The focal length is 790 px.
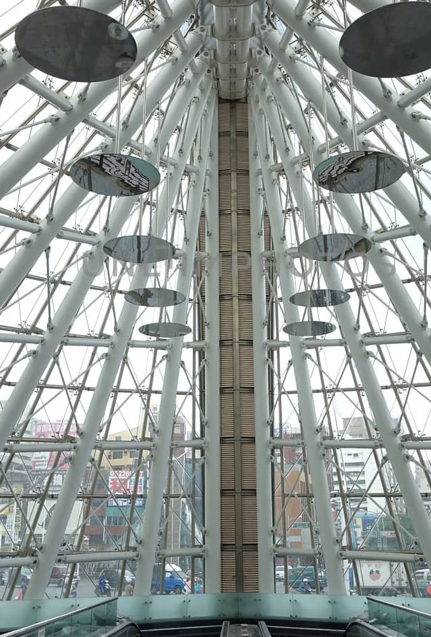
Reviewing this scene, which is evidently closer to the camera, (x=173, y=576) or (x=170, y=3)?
(x=170, y=3)

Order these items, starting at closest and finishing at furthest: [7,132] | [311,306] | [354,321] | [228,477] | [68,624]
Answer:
[68,624] < [7,132] < [311,306] < [354,321] < [228,477]

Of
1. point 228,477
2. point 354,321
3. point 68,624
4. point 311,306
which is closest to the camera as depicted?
point 68,624

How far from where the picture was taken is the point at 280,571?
38280 mm

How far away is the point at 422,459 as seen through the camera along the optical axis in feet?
108

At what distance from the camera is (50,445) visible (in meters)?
32.2

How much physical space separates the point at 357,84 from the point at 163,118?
10.7 metres

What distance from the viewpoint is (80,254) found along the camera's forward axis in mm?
31612

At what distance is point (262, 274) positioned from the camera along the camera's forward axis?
37.2 meters

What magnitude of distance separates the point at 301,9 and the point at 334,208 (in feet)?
37.5

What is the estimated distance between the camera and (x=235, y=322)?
38228 millimetres

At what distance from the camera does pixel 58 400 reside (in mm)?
33838

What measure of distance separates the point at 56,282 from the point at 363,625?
733 inches

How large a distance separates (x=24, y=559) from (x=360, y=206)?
18.4 metres

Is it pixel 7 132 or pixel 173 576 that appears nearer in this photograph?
pixel 7 132

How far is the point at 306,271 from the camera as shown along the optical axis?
2649 centimetres

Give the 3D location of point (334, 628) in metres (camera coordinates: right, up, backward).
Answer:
(4.14, -10.75, -28.25)

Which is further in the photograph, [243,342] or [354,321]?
[243,342]

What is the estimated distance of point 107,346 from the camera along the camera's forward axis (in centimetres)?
3374

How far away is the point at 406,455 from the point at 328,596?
5.80 meters

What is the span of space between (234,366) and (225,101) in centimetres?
1349

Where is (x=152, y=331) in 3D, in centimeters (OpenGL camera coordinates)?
(-199, -39, -2520)

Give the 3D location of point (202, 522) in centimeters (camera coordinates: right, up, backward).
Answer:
(-60, -938, -3735)
